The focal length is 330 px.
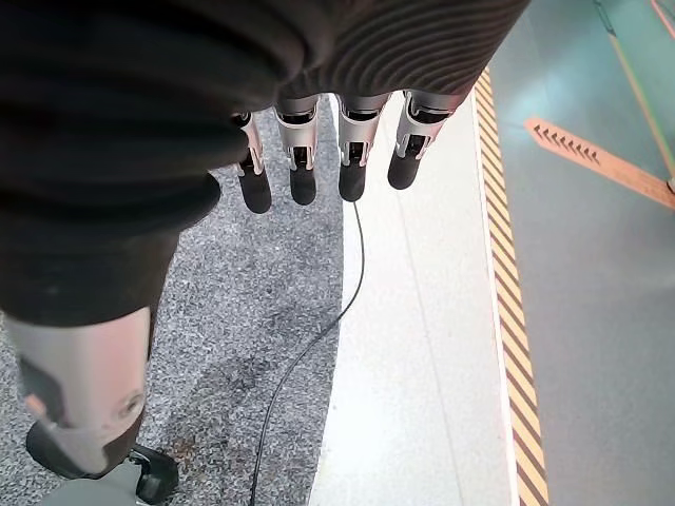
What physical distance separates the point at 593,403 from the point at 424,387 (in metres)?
0.53

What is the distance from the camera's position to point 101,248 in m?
0.06

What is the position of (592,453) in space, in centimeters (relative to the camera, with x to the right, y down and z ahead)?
(64.2, 43.9, 79.6)

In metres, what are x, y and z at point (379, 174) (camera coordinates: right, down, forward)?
(0.152, -0.262, 0.906)

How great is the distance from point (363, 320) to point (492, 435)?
367 mm

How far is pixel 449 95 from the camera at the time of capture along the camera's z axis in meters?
0.10

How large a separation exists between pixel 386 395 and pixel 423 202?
21.23 inches

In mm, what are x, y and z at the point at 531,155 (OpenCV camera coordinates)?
(790, -438, 1275)

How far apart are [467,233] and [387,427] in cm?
59.4

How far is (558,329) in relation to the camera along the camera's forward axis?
93.8 centimetres

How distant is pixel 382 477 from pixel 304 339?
274mm

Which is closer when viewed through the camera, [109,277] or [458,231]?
[109,277]

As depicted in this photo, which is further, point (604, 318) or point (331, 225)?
point (604, 318)

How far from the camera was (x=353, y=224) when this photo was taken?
0.79 m

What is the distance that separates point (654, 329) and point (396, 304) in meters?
0.98

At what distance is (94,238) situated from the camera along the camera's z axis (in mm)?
54

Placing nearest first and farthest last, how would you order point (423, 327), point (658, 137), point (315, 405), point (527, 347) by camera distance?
point (315, 405) → point (423, 327) → point (527, 347) → point (658, 137)

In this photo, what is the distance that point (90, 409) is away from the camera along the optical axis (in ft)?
0.28

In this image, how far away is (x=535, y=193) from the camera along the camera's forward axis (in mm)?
1185

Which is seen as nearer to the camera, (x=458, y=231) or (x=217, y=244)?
(x=217, y=244)

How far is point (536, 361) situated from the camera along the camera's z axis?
0.86 m

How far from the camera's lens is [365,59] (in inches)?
3.01

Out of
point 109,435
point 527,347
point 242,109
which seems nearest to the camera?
point 242,109
